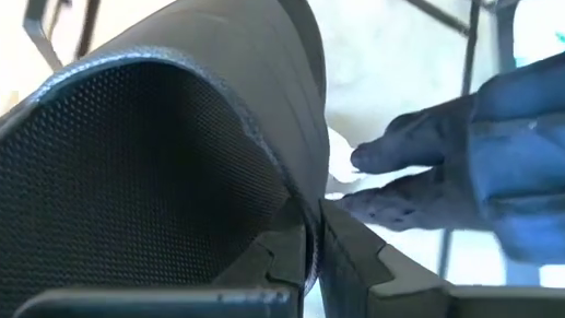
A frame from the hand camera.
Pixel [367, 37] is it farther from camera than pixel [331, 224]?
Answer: Yes
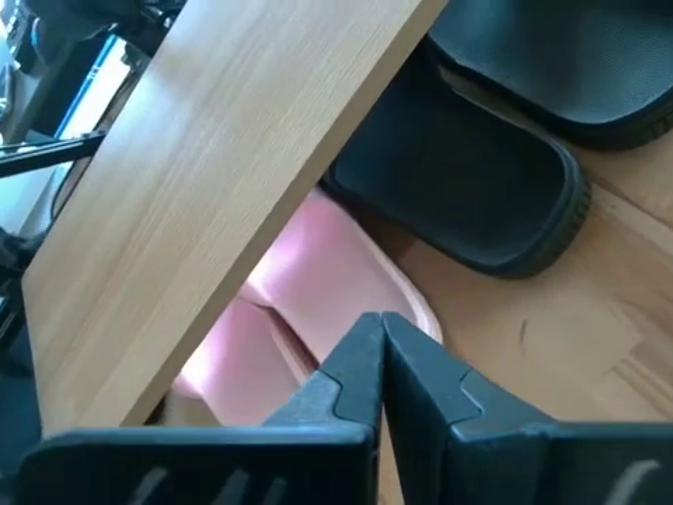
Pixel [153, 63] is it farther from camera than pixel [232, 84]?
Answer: Yes
